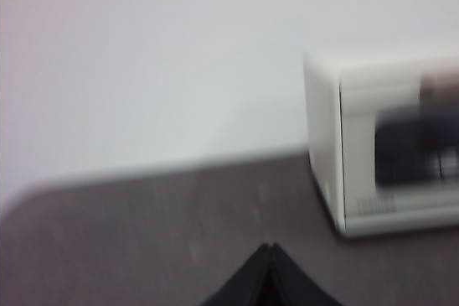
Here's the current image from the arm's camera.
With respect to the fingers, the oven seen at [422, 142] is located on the right.
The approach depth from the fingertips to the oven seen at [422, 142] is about twenty-seven centimetres.
